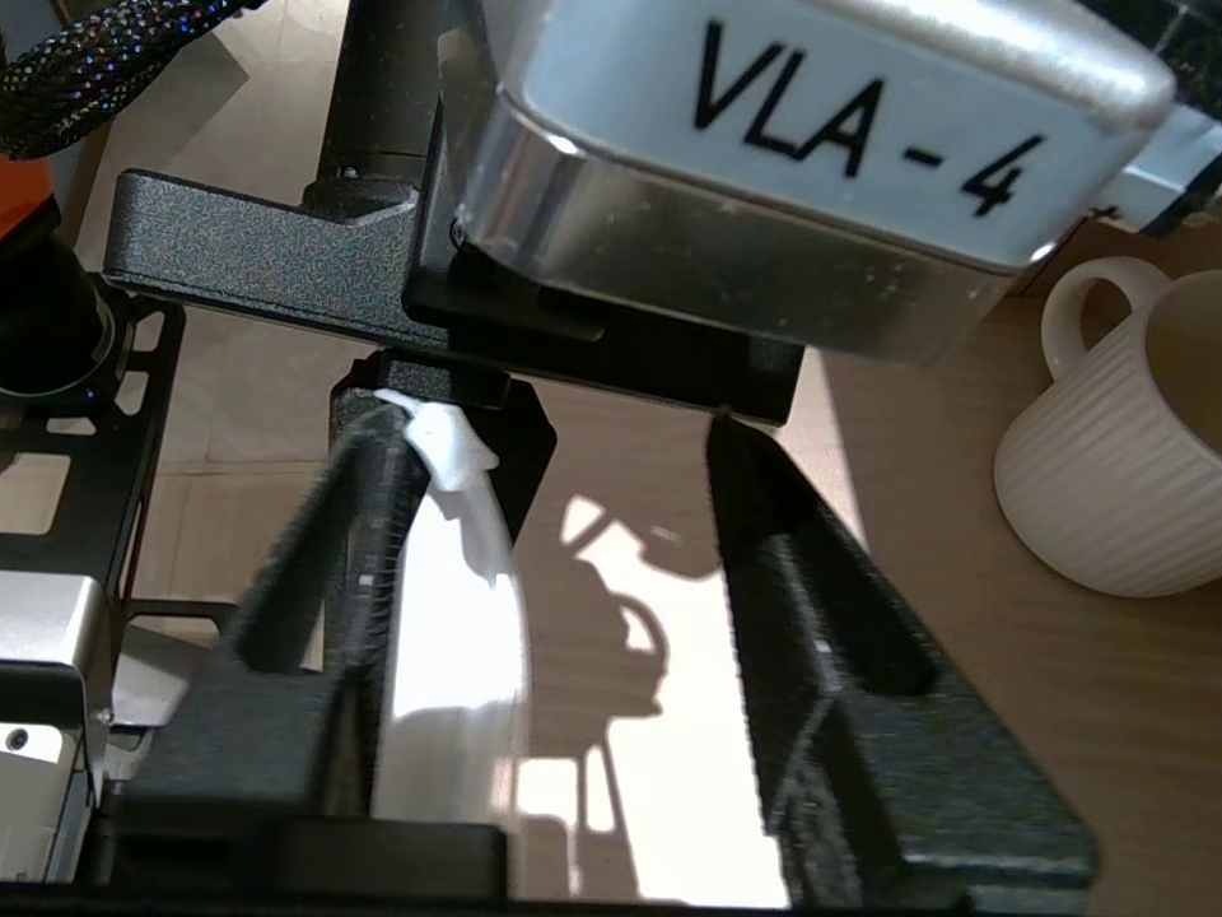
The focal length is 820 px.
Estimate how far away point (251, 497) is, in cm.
134.5
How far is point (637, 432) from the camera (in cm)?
37.8
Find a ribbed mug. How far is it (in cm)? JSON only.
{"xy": [1136, 445], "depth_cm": 28.3}
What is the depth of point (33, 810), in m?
0.422
